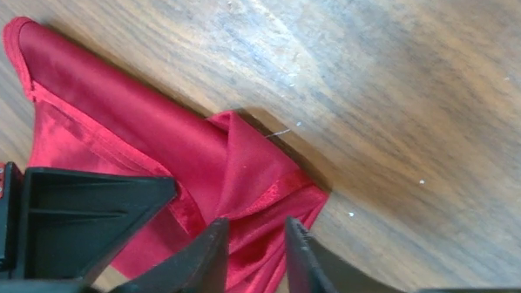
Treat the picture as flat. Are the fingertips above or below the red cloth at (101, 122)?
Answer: The fingertips appear below the red cloth at (101, 122) in the picture.
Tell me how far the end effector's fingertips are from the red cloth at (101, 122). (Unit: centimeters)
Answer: Around 14.8 cm, I'd say.
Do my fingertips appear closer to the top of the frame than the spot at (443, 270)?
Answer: Yes.
